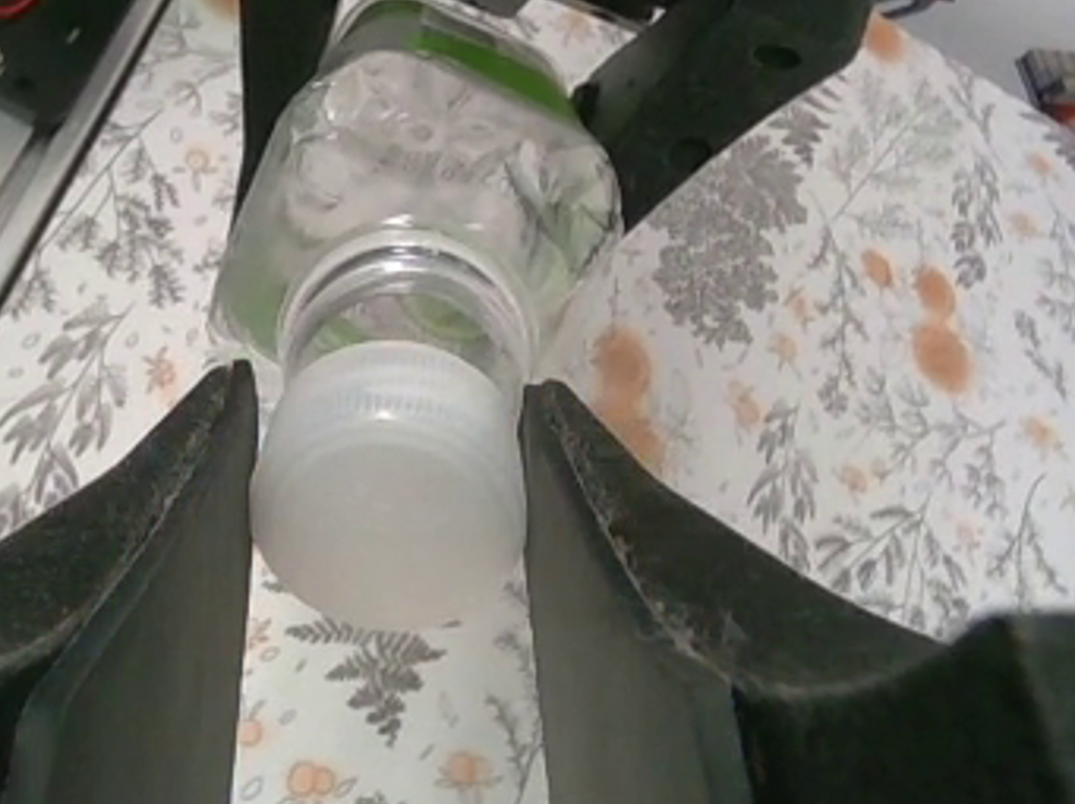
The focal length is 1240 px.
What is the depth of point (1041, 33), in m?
0.830
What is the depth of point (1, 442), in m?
0.429
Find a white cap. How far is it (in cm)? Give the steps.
Location: (389, 480)
Edges: (387, 342), (387, 629)
Size in the image = 629 - 342 = 287 px
Physical size ≈ 3.3 cm
Depth = focal length * physical size / size in the image = 1240 * 3.3 / 287 = 14.3 cm
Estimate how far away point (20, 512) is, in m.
0.421
